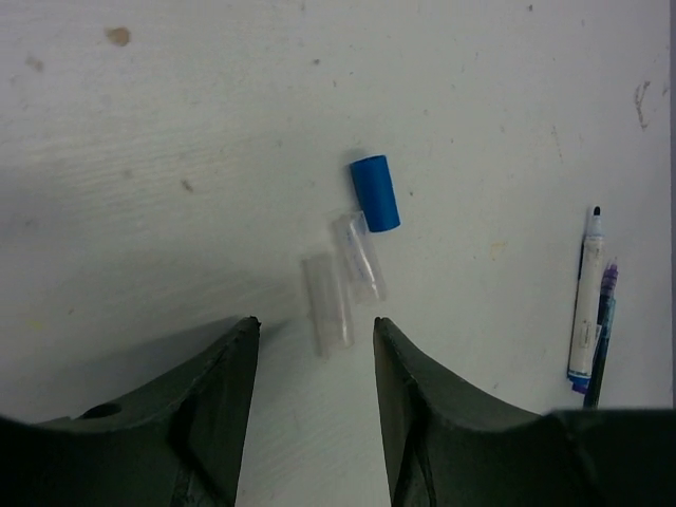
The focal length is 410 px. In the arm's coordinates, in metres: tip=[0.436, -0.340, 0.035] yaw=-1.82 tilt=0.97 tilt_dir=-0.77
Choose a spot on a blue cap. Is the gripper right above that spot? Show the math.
Blue cap: pixel (372, 180)
Going straight down, the gripper lands at: (293, 315)
Error right in the image ≈ 0.031 m
Error up in the image ≈ 0.055 m
Image right, in the arm's axes = (cos(yaw), sin(yaw)) = (cos(-1.82), sin(-1.82)) = (-0.247, -0.969)
Image up, in the arm's axes = (-sin(yaw), cos(yaw)) = (0.969, -0.247)
Move = error right × image right + error up × image up = 0.031 × (-0.247, -0.969) + 0.055 × (0.969, -0.247) = (0.046, -0.044) m
Goal = tip + move = (0.436, -0.340) + (0.046, -0.044) = (0.482, -0.384) m
Length of the move = √(0.046² + (-0.044)²) = 0.064 m
Lined up (within 0.02 m)? 0.064 ≥ 0.02, so no
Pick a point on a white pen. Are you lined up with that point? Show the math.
White pen: pixel (585, 333)
Going straight down, the gripper lands at: (293, 315)
Error right in the image ≈ 0.259 m
Error up in the image ≈ -0.044 m
Image right, in the arm's axes = (cos(yaw), sin(yaw)) = (cos(-1.82), sin(-1.82)) = (-0.247, -0.969)
Image up, in the arm's axes = (-sin(yaw), cos(yaw)) = (0.969, -0.247)
Move = error right × image right + error up × image up = 0.259 × (-0.247, -0.969) + (-0.044) × (0.969, -0.247) = (-0.107, -0.240) m
Goal = tip + move = (0.436, -0.340) + (-0.107, -0.240) = (0.329, -0.580) m
Length of the move = √((-0.107)² + (-0.240)²) = 0.263 m
Lined up (within 0.02 m)? 0.263 ≥ 0.02, so no
